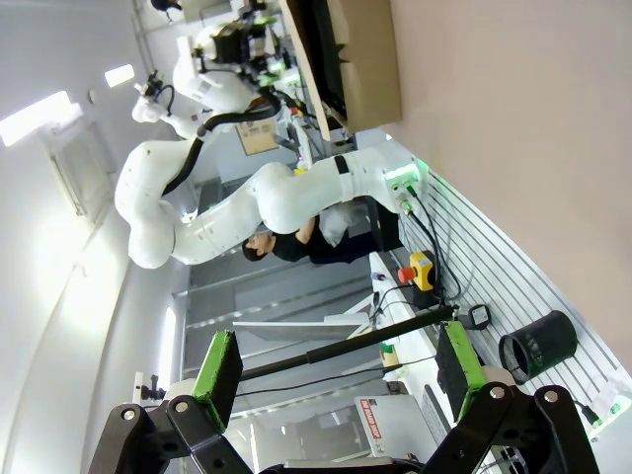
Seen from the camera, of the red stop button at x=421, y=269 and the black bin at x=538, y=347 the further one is the red stop button.
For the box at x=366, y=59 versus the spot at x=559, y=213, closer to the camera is the spot at x=559, y=213.
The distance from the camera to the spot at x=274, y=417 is 104.1 inches.
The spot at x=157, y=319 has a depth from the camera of 124.7 inches.
